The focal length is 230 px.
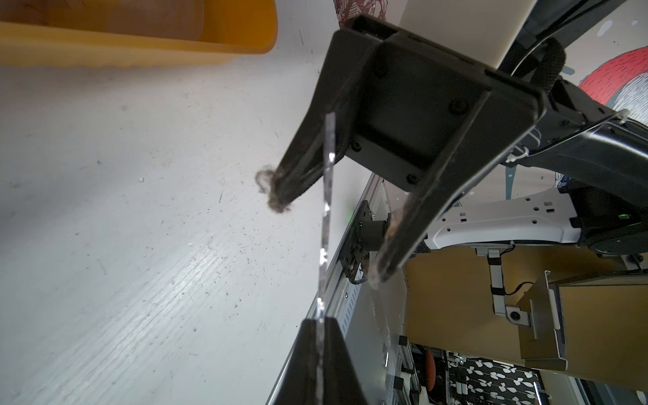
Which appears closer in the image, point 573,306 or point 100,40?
point 100,40

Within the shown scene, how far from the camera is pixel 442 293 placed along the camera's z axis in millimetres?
956

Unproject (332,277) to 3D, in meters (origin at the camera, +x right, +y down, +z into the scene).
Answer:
(0.021, 0.131, 0.401)

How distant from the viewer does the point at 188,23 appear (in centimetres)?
20.4

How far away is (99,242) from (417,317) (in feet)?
3.75

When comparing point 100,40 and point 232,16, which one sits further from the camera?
point 232,16

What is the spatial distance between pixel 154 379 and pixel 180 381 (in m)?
0.02

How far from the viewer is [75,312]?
0.13 meters

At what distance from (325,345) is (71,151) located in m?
0.18

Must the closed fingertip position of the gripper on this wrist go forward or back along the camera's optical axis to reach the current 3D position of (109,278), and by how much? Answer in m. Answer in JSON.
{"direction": "forward", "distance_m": 0.052}

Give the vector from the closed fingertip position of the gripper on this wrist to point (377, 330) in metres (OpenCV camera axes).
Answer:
(0.142, 0.260, 0.473)

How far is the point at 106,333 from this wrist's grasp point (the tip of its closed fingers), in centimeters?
14.7

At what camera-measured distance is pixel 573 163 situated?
7.03 inches

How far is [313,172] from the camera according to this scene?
101 millimetres

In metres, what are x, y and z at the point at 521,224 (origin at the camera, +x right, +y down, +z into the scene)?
(0.289, 0.035, 0.326)

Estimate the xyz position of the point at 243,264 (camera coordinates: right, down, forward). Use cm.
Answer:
(-8.1, 6.5, 24.0)

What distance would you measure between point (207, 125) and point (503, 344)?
4.039 feet

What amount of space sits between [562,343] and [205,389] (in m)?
0.70

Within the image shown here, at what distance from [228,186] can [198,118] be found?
0.07 metres

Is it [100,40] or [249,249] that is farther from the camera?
[249,249]

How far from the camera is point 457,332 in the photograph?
3.164ft

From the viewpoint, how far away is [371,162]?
0.13 m

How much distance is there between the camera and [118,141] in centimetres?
15.8

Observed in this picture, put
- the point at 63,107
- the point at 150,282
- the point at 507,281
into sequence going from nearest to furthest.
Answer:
1. the point at 63,107
2. the point at 150,282
3. the point at 507,281

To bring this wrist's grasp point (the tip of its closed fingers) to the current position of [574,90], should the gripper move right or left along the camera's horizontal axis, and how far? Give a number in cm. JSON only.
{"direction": "right", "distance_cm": 18.9}

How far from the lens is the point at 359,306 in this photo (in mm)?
488

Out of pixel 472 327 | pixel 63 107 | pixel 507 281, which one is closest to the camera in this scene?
pixel 63 107
